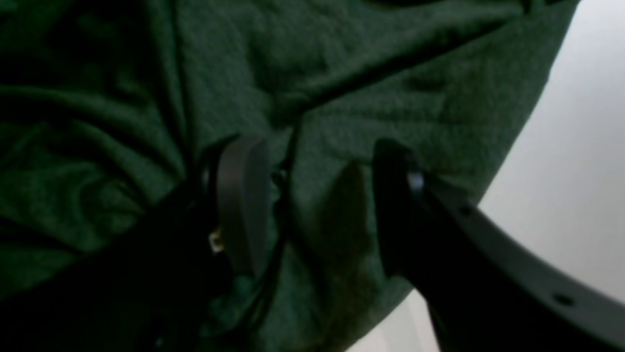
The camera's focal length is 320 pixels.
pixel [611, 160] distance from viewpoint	13.7 cm
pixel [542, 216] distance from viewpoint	13.8 cm
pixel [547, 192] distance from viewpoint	13.9 cm
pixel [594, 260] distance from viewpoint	13.7 cm
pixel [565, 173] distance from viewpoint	13.8 cm
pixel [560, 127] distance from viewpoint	13.8 cm
